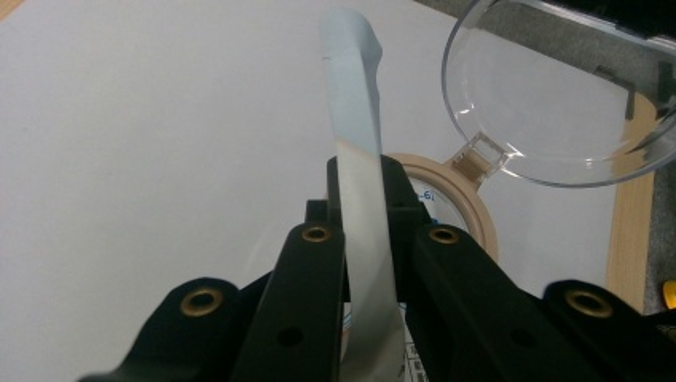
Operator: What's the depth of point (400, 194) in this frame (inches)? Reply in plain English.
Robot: From the viewpoint of this photo, point (400, 194) is 3.7 inches away.
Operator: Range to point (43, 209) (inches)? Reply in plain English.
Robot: The distance from the camera to point (43, 209) is 9.0 inches.
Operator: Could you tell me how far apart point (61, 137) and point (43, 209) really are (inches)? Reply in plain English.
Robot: Point (61, 137) and point (43, 209) are 2.1 inches apart.
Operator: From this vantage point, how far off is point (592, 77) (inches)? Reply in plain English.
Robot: From the lens, point (592, 77) is about 12.5 inches away.
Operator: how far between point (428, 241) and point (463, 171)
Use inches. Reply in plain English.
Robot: Straight-line distance, point (428, 241) to point (463, 171): 3.7 inches.
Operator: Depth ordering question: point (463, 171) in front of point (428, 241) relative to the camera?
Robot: nope
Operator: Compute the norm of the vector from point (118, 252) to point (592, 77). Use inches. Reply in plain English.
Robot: Measured point to point, point (118, 252) and point (592, 77) are 16.4 inches apart.
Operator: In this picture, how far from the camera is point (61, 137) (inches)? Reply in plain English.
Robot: From the lens, point (61, 137) is about 9.7 inches away.
